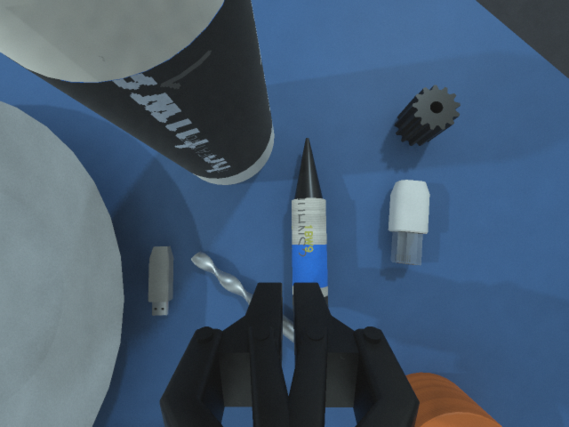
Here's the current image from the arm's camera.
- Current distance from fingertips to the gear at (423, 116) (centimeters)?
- About 10.2 centimeters.
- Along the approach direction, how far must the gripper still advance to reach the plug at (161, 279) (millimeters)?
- About 26 millimeters.
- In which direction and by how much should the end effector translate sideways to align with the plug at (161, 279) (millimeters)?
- Left: 63 millimeters.
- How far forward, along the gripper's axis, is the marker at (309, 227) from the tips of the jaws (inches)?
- About 1.0 inches.
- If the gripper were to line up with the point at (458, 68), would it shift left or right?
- Right.
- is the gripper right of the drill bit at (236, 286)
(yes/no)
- Yes.
